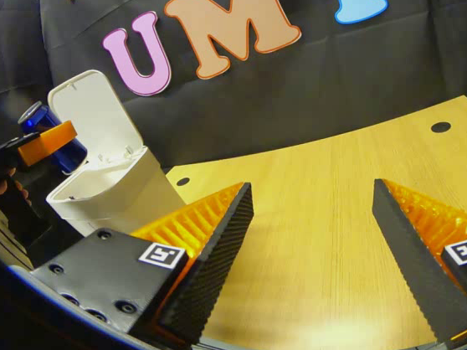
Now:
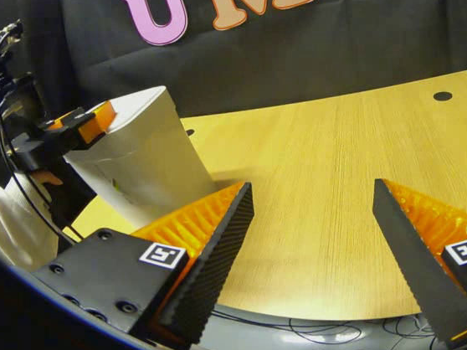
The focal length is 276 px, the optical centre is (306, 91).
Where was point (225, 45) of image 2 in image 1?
[212, 93]
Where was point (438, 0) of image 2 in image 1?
[426, 26]
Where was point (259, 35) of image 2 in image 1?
[245, 81]
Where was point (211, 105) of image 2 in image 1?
[205, 154]
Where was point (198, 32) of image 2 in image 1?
[183, 81]
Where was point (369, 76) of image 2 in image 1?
[363, 113]
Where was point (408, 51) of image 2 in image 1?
[401, 83]
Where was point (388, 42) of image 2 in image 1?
[379, 76]
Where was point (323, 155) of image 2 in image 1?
[322, 205]
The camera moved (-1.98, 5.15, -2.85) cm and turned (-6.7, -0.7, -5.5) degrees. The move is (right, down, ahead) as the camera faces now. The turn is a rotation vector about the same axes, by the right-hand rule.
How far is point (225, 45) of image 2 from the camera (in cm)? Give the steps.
In image 1: (212, 93)
Lens distortion: too large to triangulate
Estimated depth ≈ 89.4 cm
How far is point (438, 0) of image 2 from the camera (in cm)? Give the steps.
In image 1: (426, 26)
Lens distortion: too large to triangulate
Estimated depth ≈ 74.7 cm
